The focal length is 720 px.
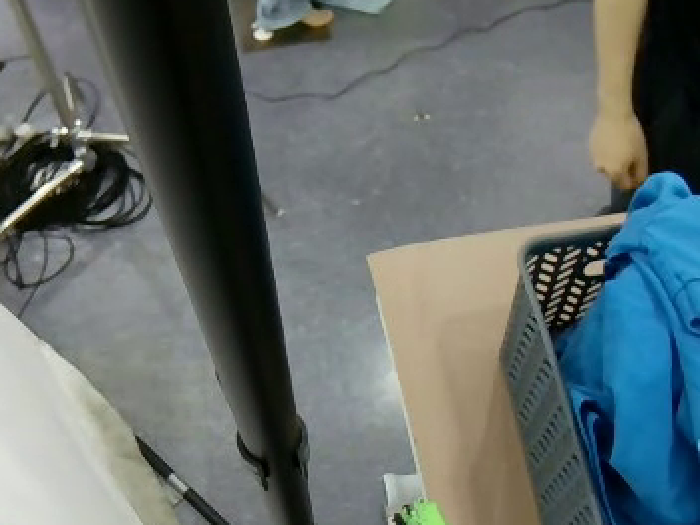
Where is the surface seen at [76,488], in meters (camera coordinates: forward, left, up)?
(0.988, 0.404, -0.337)

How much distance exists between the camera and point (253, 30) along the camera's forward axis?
2177 mm

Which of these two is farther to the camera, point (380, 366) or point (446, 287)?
point (380, 366)

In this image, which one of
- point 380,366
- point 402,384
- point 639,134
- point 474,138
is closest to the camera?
point 402,384

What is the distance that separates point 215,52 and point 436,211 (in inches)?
66.36

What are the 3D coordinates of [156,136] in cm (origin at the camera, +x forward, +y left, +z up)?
(13.8, 3.7, 2.5)

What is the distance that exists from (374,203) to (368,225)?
6.9 cm

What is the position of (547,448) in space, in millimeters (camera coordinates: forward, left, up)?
(485, -142, -127)

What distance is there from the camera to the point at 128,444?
55.62 inches

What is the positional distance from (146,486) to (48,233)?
0.768 meters

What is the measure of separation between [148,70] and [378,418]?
1425 mm

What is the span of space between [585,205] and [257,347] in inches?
68.20

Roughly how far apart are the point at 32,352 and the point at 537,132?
142.0 centimetres

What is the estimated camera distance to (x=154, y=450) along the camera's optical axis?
1.448m

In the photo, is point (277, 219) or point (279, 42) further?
point (279, 42)

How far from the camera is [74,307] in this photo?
1.645 metres

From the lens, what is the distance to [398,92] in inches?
80.11

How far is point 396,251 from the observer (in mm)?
660

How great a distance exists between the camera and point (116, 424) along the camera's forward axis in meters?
1.435

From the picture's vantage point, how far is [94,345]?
1.587 m

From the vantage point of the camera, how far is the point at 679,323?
15.01 inches

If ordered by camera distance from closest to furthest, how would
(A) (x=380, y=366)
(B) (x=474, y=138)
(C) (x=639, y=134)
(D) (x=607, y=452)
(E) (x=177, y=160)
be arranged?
1. (E) (x=177, y=160)
2. (D) (x=607, y=452)
3. (C) (x=639, y=134)
4. (A) (x=380, y=366)
5. (B) (x=474, y=138)

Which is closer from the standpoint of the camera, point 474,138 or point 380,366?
point 380,366
